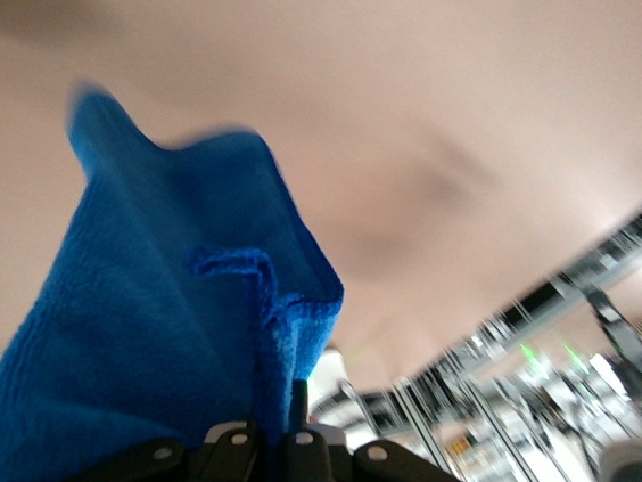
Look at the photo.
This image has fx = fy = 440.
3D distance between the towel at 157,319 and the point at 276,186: 10.7 cm
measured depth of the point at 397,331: 128.1 cm
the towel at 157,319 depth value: 17.9 cm
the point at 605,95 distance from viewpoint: 83.9 cm
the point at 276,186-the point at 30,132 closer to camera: The point at 276,186
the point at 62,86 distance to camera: 41.0 cm
